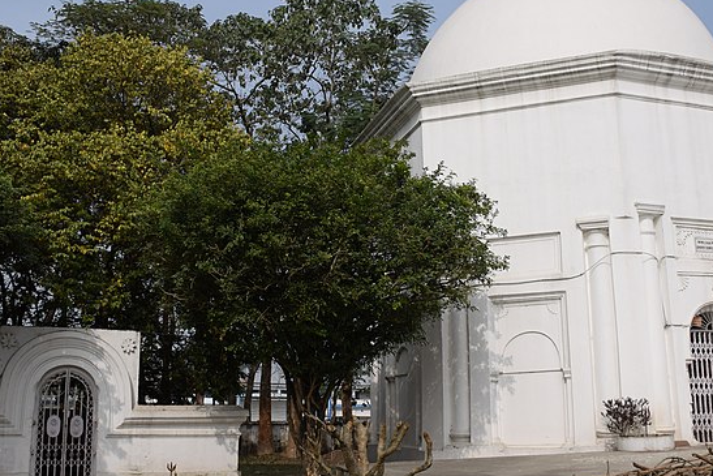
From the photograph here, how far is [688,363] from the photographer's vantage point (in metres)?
15.3

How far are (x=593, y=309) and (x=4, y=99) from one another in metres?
12.2

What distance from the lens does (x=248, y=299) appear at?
1291cm

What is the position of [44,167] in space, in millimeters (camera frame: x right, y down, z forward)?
(-5553, -1256, 15438)

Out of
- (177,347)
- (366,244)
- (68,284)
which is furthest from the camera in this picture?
(177,347)

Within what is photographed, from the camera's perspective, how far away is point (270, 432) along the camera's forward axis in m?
25.9

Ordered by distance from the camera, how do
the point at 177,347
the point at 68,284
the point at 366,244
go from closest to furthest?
the point at 366,244 → the point at 68,284 → the point at 177,347

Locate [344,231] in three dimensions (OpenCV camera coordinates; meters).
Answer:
(-0.17, -0.10, 12.67)

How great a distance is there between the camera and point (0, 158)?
15716mm

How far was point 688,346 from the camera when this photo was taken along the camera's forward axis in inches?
599

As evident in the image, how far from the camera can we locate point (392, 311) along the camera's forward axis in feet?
43.5

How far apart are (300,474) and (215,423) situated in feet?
15.2

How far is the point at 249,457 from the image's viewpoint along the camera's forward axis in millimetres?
25301

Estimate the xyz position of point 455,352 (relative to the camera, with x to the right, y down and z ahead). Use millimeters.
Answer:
(1798, 2079, 15884)

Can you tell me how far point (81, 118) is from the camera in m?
17.1

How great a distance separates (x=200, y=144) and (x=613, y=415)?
889cm

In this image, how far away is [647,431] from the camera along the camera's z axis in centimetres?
1412

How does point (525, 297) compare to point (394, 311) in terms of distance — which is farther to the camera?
point (525, 297)

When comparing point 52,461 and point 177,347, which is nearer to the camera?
point 52,461

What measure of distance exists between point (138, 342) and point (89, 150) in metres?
3.93

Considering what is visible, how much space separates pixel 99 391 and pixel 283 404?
39.1 m

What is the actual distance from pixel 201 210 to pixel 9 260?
4700 mm

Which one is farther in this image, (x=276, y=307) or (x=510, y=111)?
(x=510, y=111)
